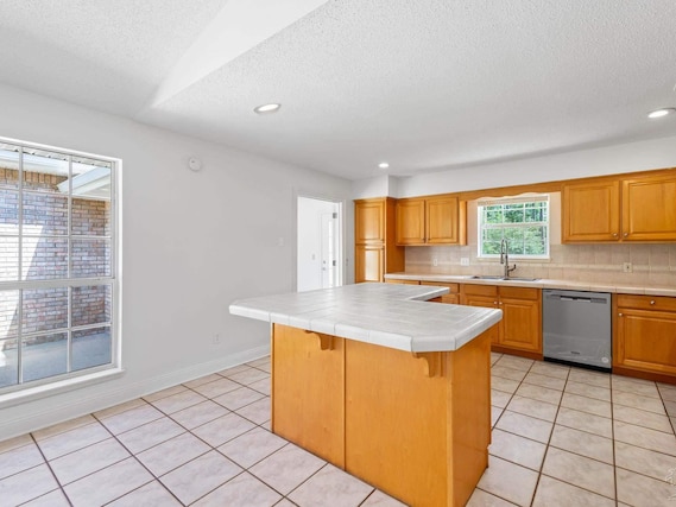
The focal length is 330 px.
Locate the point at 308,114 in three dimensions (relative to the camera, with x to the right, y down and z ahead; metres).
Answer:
(-0.23, -1.13, 2.70)

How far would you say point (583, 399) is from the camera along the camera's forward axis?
2656 millimetres

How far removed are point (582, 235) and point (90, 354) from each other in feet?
16.1

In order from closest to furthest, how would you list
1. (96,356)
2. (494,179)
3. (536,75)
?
(536,75) < (96,356) < (494,179)

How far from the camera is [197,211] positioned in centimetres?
332

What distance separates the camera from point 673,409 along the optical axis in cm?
244

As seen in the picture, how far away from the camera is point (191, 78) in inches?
85.4

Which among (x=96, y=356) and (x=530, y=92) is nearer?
(x=530, y=92)

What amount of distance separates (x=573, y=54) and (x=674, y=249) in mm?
2802

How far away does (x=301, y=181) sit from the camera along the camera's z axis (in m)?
4.41

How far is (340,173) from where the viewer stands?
190 inches

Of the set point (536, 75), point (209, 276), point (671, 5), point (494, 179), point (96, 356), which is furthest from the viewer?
point (494, 179)

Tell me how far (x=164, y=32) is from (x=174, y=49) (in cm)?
16

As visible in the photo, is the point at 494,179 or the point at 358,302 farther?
the point at 494,179

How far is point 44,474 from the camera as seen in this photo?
1.93 m

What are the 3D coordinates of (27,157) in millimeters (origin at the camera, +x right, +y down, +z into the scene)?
(-2269, -707, 2531)

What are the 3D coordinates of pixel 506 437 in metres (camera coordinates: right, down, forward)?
(1.12, 1.22, 2.15)

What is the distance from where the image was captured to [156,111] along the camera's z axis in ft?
8.75

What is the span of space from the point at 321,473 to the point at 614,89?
3074 mm

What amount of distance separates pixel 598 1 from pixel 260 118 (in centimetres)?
226

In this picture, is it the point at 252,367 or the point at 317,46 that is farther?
the point at 252,367

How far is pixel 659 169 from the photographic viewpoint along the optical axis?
311cm

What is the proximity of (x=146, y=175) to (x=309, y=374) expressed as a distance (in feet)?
7.47
